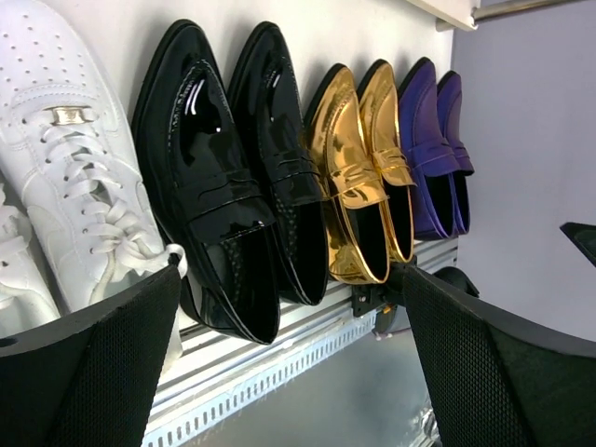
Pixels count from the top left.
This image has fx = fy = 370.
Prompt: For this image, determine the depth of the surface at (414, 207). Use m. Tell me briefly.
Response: Approximately 0.597 m.

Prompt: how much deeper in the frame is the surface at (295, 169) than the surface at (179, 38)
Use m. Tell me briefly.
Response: 0.062 m farther.

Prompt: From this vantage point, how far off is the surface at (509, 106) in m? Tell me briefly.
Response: Roughly 0.752 m from the viewpoint.

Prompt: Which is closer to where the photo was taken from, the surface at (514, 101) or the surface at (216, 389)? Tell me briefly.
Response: The surface at (216, 389), by the look of it.

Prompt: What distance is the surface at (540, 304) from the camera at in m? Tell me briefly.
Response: 0.781 m.

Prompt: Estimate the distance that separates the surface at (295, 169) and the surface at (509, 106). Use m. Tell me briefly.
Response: Straight line: 0.613 m.

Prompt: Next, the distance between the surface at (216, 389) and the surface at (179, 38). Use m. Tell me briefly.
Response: Around 0.389 m, point to point.

